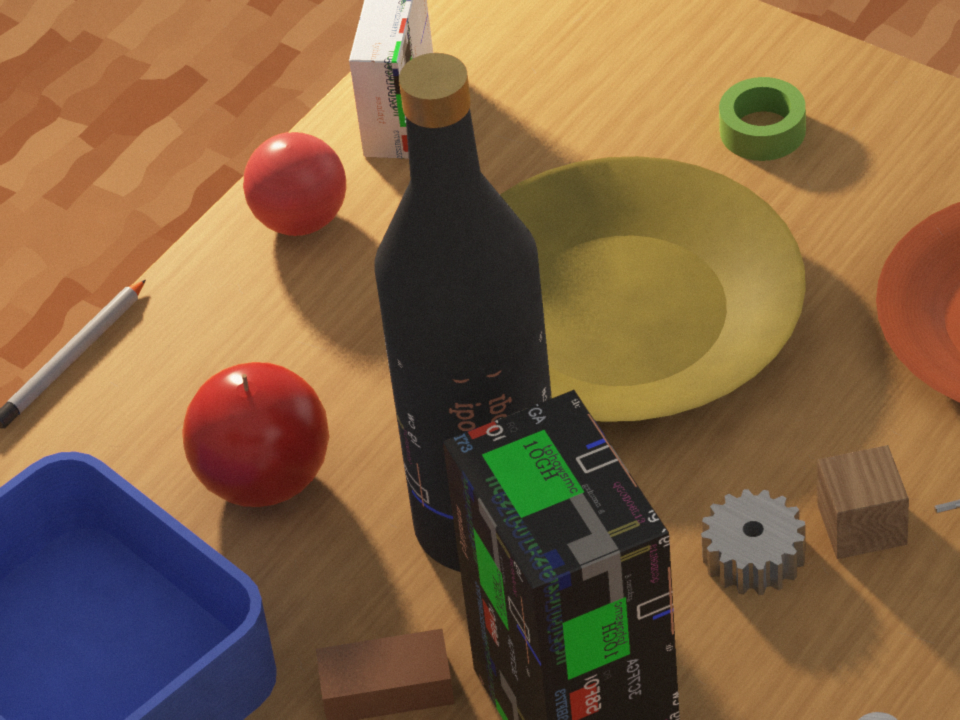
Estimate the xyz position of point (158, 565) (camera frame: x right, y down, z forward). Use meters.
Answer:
(-0.161, 0.103, 1.562)

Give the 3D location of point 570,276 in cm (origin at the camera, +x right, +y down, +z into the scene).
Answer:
(4.9, -4.5, 168.2)

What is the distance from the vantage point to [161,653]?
5.029ft

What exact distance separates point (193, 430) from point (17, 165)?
1417mm

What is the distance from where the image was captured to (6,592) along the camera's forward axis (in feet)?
5.140

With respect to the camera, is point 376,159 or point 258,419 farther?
point 376,159

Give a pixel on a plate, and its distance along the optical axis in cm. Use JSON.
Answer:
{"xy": [657, 282], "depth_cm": 167.4}

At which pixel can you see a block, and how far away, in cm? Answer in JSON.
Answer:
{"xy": [385, 676], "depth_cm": 149.0}

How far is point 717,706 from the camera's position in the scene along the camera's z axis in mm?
1488

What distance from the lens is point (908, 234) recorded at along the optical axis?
5.464 ft

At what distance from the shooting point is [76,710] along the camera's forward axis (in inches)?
59.58

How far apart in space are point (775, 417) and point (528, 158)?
0.783 ft

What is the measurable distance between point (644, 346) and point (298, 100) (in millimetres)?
1364

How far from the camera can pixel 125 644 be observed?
153.8 cm

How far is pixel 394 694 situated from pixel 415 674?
14 mm

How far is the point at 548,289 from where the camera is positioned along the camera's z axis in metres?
1.677

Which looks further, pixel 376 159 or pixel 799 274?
pixel 376 159

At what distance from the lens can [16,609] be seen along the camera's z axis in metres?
1.559

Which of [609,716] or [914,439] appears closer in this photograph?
[609,716]
